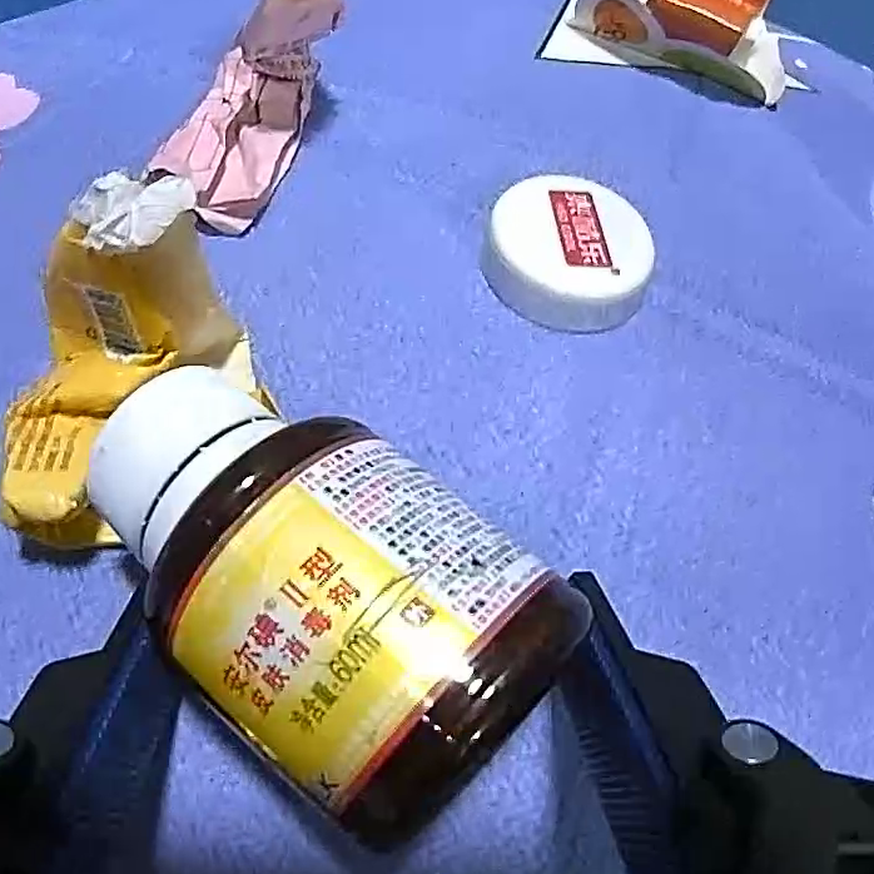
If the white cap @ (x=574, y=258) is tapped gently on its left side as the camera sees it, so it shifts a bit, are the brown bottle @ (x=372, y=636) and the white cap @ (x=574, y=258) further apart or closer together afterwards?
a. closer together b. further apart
b. further apart
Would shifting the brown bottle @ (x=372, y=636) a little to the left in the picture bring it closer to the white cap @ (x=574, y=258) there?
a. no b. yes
a. no
